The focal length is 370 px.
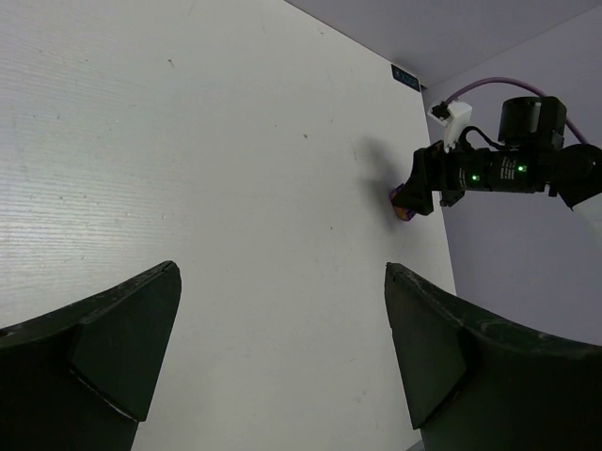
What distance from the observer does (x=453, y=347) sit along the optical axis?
84mm

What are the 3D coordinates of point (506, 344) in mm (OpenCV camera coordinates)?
(40, 21, 68)

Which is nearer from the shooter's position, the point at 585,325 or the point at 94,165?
the point at 94,165

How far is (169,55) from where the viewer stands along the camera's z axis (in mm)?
409

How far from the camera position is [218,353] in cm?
38.6

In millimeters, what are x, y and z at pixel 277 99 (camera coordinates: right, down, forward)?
(-23, -180, 509)

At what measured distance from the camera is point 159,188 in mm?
375

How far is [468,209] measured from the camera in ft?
2.615

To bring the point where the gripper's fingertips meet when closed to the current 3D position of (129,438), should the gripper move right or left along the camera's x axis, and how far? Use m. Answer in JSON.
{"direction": "left", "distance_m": 0.043}

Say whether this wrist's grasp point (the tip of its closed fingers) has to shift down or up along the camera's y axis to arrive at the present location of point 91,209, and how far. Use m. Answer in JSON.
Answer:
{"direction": "up", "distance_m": 0.034}

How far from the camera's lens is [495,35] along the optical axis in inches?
27.39

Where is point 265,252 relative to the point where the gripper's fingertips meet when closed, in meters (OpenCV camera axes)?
(-0.029, 0.011, 0.301)

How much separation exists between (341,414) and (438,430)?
44.0cm

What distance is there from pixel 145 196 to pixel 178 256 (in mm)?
67

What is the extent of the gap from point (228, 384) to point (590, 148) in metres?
0.480

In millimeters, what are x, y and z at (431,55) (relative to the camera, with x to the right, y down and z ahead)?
(278, -351, 742)

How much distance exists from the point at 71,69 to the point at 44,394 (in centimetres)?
35.9

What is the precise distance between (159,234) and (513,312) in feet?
2.284

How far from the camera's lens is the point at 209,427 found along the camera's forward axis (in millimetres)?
365

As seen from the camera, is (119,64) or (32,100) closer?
(32,100)

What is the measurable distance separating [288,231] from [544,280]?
1.758 feet

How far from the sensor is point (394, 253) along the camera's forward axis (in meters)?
0.634

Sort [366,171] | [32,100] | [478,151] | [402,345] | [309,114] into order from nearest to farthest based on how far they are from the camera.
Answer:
[402,345], [32,100], [478,151], [309,114], [366,171]

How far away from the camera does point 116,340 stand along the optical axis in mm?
97

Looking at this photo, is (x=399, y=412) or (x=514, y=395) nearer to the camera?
(x=514, y=395)

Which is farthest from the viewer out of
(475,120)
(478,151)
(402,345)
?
(475,120)

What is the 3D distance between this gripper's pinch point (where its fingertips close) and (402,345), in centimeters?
5.4
